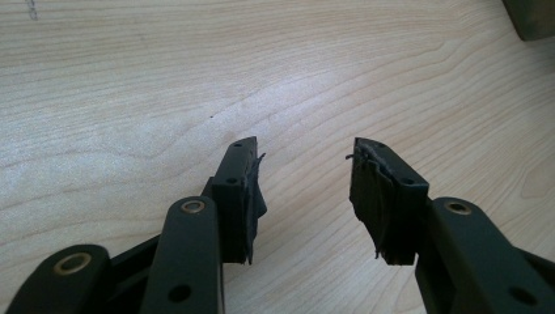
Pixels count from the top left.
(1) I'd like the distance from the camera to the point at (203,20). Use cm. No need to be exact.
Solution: 14 centimetres
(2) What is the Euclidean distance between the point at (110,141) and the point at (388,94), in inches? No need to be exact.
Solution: 6 inches
